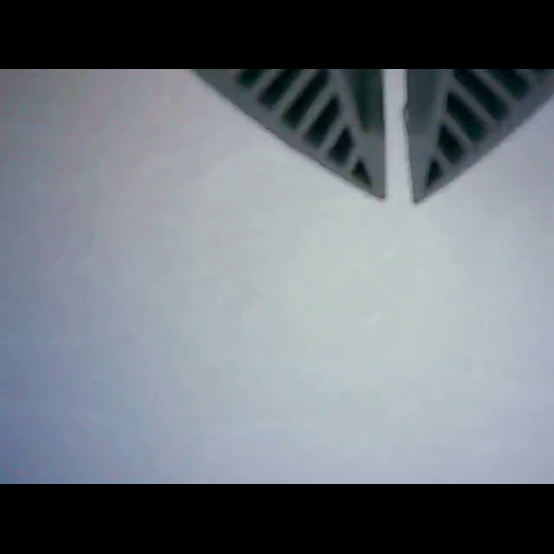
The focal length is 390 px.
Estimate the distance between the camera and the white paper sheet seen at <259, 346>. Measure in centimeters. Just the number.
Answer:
17.5
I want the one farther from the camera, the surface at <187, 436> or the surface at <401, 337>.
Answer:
surface at <401, 337>
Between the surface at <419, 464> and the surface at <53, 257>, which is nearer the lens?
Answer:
surface at <419, 464>
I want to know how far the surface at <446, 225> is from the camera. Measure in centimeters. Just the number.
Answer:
21.2
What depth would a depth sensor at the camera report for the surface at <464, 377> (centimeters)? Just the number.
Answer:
17.6
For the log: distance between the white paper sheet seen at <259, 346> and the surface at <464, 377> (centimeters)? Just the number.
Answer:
9.2
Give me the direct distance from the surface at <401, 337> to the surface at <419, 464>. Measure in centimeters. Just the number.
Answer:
5.3
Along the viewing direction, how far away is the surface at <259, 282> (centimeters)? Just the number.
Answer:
18.9
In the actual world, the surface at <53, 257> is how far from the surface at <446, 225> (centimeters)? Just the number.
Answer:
20.0
